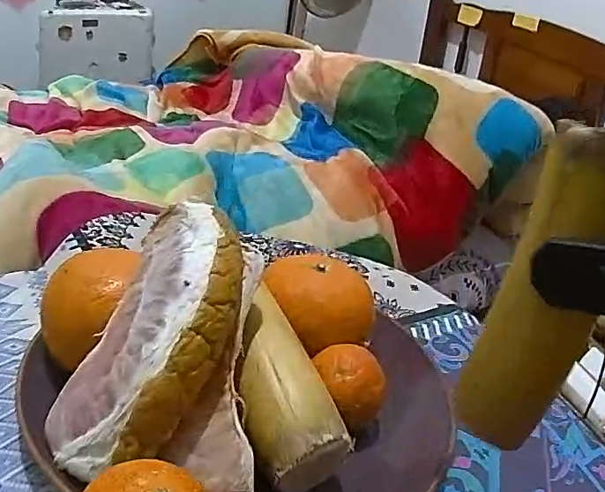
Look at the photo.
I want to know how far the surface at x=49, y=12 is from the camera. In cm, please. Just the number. 145.4
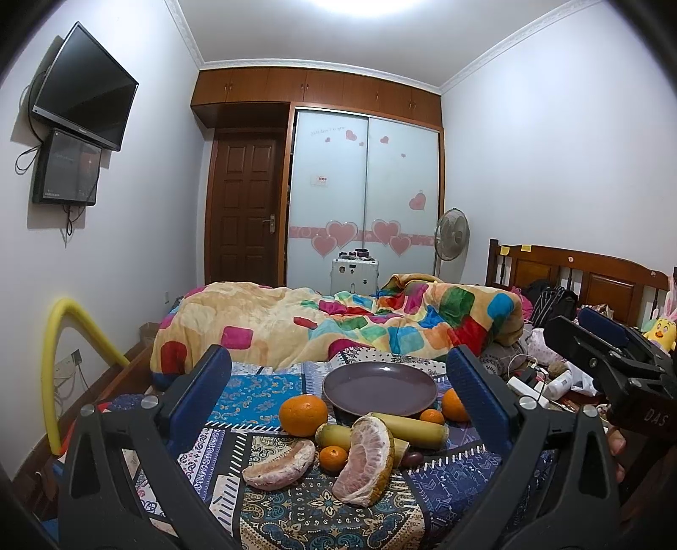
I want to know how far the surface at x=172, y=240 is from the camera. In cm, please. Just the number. 196.6
